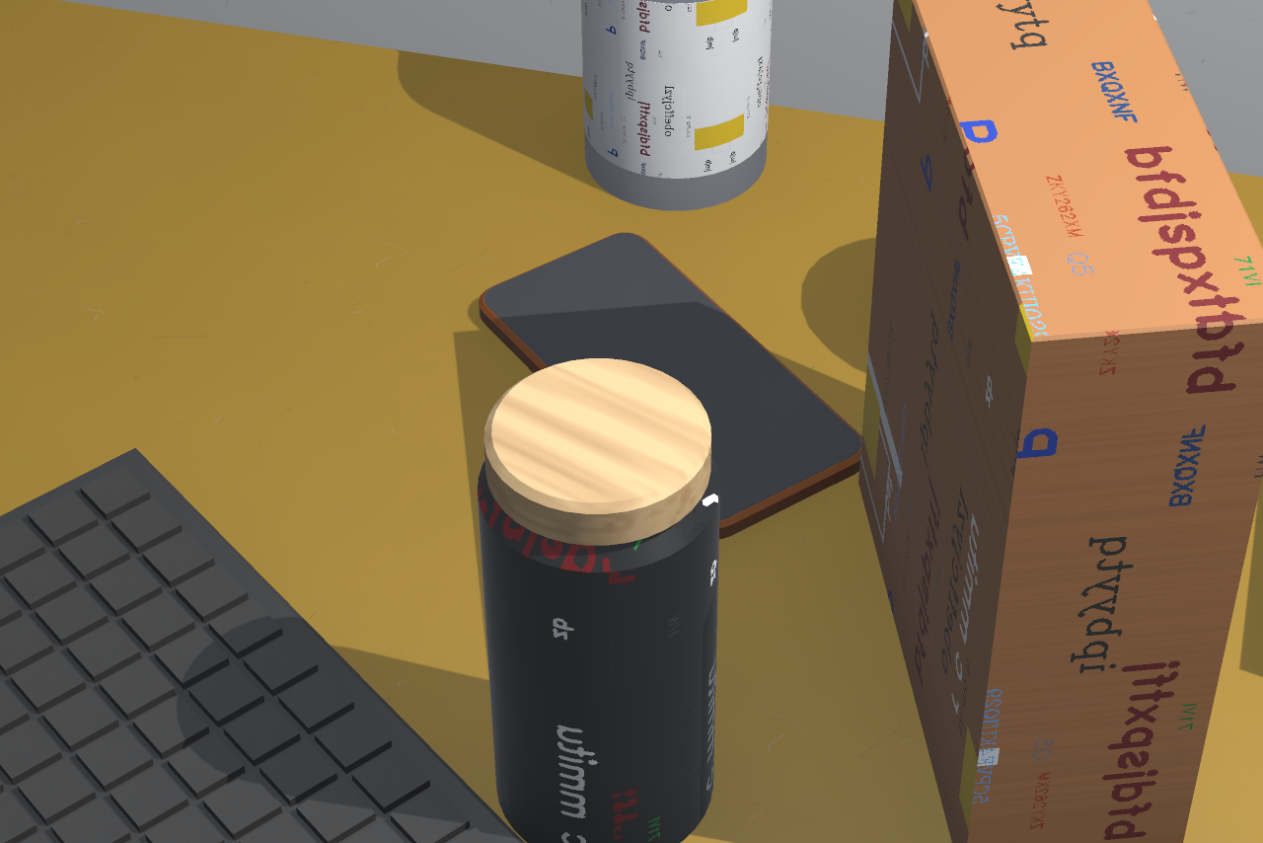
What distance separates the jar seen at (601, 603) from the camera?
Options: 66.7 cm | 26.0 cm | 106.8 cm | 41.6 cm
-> 66.7 cm
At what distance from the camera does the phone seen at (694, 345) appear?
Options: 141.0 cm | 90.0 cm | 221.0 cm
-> 90.0 cm
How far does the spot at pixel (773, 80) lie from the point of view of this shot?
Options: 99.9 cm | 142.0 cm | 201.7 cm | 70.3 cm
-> 142.0 cm
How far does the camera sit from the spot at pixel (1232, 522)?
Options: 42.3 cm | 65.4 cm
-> 65.4 cm
